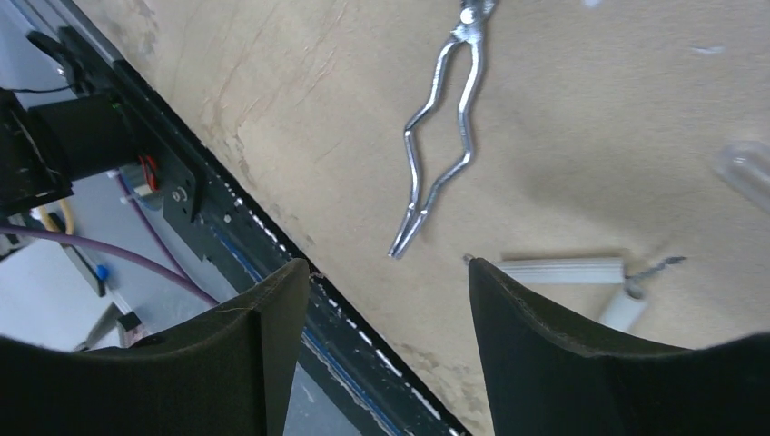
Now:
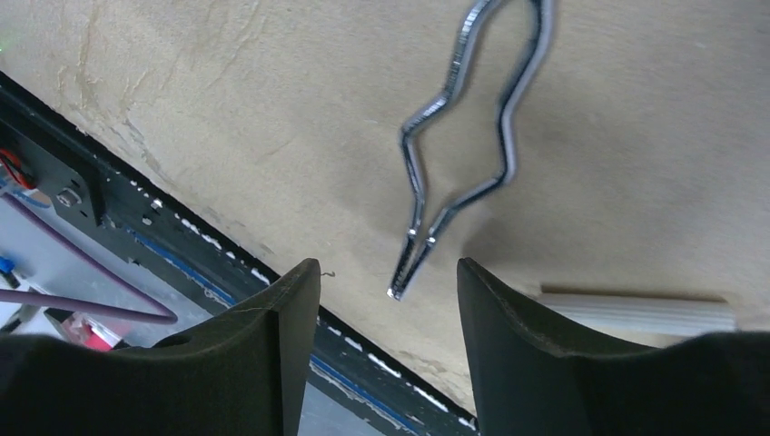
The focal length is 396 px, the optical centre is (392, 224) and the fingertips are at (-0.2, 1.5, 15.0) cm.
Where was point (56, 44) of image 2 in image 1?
[209, 82]
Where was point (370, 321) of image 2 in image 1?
[380, 309]
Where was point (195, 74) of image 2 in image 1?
[288, 98]
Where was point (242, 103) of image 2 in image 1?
[313, 116]
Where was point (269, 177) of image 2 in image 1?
[321, 173]
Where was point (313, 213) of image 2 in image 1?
[348, 203]
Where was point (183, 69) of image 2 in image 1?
[282, 95]
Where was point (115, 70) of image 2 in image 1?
[239, 98]
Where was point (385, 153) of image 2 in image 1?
[397, 148]
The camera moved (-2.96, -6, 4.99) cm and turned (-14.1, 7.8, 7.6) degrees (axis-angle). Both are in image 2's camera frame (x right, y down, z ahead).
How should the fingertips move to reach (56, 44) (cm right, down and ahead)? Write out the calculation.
Same point in image 1: (209, 82)
Lens distortion: small
With the camera's turn undone = (209, 82) rotated by (14.1, -7.8, -7.6) degrees = (79, -23)
Shift in y = -23 − 44 = -67 px
Pixels from centre = -23 − 224 = -247 px
Depth = (focal length × move down − pixels from centre × move ahead) ÷ shift = (396 × (-6) − (-247) × 4.99) ÷ (-67) = (-2376 − (-1232.53)) ÷ (-67) = -1143.47 ÷ (-67) = 17.1 cm
Right of the camera ≈ -14.7 cm
Down from the camera ≈ -8.0 cm
From the fingertips = (right, down, depth) − fingertips = (-14.7, -8.0, 17.1) − (-0.2, 1.5, 15.0) = (-14.5, -9.5, 2.1) cm
If I closed now, would that point be between the fingertips? no
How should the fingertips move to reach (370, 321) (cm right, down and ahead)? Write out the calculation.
Same point in image 1: (380, 309)
Lens distortion: small
With the camera's turn undone = (380, 309) rotated by (14.1, -7.8, -7.6) degrees = (331, 215)
Shift in y = 215 − 321 = -106 px
Pixels from centre = 215 − 224 = -9 px
Depth = (focal length × move down − pixels from centre × move ahead) ÷ shift = (396 × (-6) − (-9) × 4.99) ÷ (-106) = (-2376 − (-44.91)) ÷ (-106) = -2331.09 ÷ (-106) = 22.0 cm
Right of the camera = (x − centre x) × depth ÷ focal length = (370 − 392) × 22.0 ÷ 396 = -1.2 cm
Down from the camera = (y − centre y) × depth ÷ focal length = (321 − 224) × 22.0 ÷ 396 = 5.4 cm
From the fingertips = (right, down, depth) − fingertips = (-1.2, 5.4, 22.0) − (-0.2, 1.5, 15.0) = (-1.0, 3.9, 7.0) cm
If I closed now, would that point be between the fingertips? no
